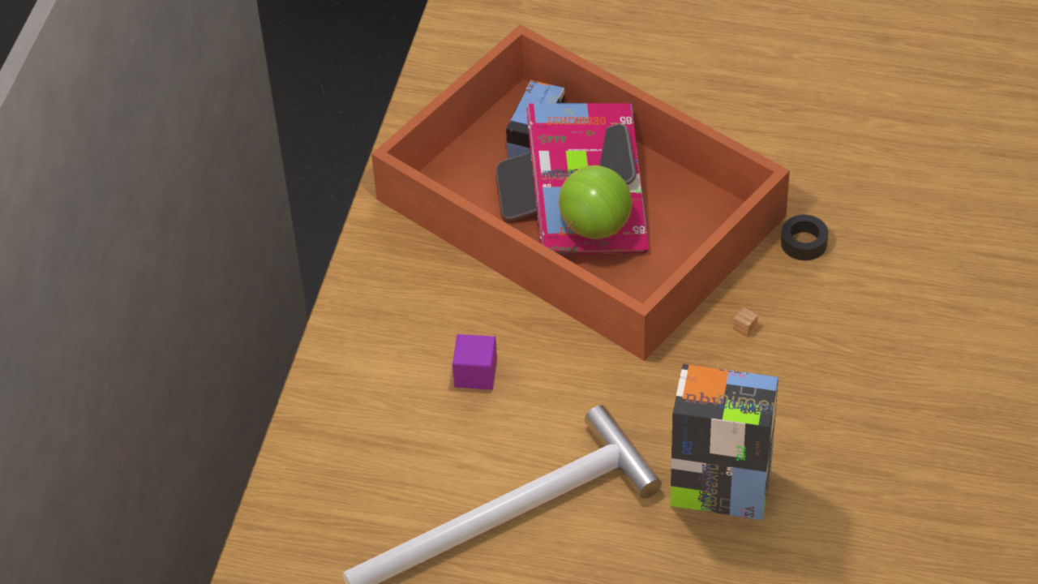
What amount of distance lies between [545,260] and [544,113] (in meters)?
0.192

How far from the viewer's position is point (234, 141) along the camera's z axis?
325.5cm

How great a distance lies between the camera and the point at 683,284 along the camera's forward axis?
98.78 inches

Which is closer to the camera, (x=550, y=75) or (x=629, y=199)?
(x=629, y=199)

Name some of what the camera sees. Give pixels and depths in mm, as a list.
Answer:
- hammer [520,500]: 2386 mm

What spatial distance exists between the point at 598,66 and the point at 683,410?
56.3 cm

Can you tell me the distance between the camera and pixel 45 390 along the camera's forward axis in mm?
2698

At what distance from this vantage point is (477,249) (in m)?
2.610

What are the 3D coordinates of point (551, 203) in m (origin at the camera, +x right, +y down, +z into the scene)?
(0.036, -0.097, 2.598)

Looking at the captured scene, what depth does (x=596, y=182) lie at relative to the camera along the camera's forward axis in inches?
99.66

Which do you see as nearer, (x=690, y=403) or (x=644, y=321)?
(x=690, y=403)

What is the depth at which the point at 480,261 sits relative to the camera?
262.2 centimetres

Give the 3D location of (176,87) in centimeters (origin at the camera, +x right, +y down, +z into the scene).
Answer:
(-42.9, -25.7, 298.1)

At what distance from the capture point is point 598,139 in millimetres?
2636

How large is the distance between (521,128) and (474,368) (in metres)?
0.333

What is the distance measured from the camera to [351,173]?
3996mm

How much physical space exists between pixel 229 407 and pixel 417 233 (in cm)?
86.0

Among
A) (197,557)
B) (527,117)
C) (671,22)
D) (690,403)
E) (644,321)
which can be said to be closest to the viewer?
(690,403)
